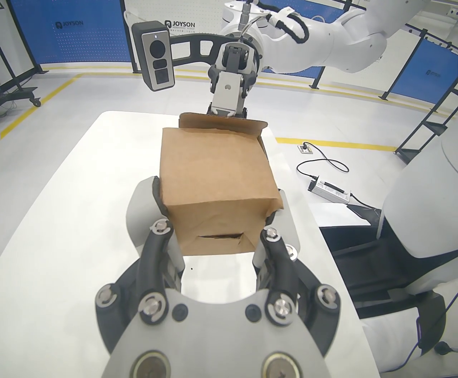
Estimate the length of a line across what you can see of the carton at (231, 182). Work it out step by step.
Actual span ~ 7.5 cm
Edge pixels: (160, 185), (275, 181)
Apparent span = sqrt((275 - 160)**2 + (185 - 181)**2) = 115 px
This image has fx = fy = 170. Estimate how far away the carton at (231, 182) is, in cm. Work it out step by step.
Depth = focal length * actual span / apparent span = 170 * 7.5 / 115 = 11.1 cm
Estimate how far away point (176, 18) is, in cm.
203.0
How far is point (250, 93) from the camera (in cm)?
239.3
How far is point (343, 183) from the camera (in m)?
1.358
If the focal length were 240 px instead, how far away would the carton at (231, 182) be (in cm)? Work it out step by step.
Depth = focal length * actual span / apparent span = 240 * 7.5 / 115 = 15.7 cm
